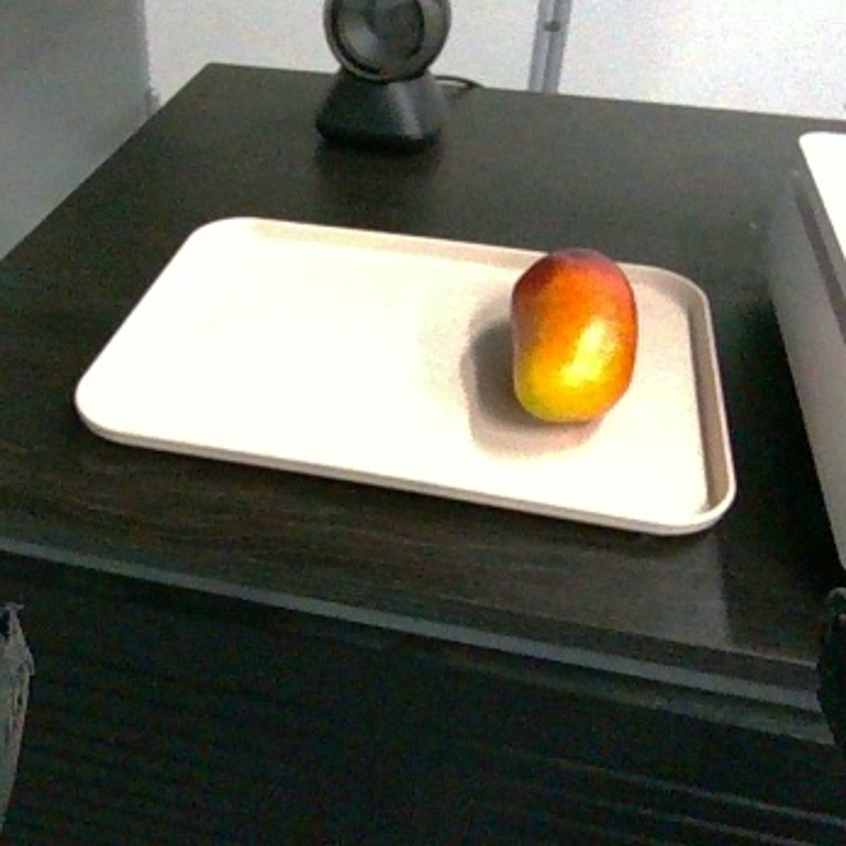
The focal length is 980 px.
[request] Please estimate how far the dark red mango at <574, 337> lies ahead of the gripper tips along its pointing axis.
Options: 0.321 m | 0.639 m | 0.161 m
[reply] 0.321 m
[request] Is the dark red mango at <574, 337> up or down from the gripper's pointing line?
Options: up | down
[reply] down
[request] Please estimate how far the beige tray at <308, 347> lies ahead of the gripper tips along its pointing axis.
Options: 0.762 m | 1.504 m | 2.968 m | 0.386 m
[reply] 0.386 m
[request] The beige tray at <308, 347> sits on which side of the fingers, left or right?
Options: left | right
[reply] left
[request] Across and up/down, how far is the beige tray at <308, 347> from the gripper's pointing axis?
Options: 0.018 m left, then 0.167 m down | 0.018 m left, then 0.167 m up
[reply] 0.018 m left, then 0.167 m down
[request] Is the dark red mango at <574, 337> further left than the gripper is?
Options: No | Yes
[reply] No
